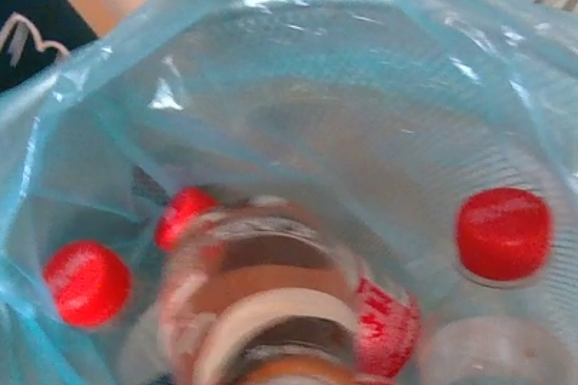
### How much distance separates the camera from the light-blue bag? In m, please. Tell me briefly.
Measured from the camera, the light-blue bag is 0.182 m away.

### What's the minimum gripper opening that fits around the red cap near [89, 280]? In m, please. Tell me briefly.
The real width of the red cap near [89, 280] is roughly 0.027 m.

